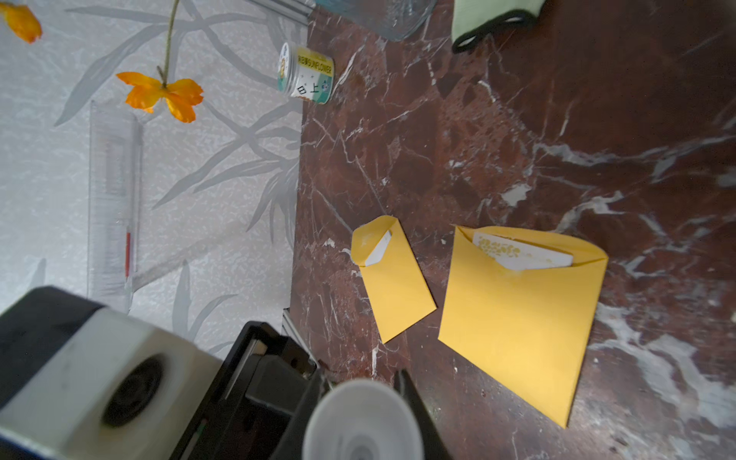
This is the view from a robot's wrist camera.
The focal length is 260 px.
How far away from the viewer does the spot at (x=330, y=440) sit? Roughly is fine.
~7cm
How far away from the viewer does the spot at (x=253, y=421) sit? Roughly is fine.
~13cm
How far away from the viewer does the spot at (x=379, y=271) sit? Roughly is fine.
~35cm
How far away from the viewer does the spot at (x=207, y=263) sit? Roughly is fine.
~64cm
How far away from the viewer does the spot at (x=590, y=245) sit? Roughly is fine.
~15cm
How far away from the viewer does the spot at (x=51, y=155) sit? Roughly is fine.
~49cm
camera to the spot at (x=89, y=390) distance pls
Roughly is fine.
~7cm
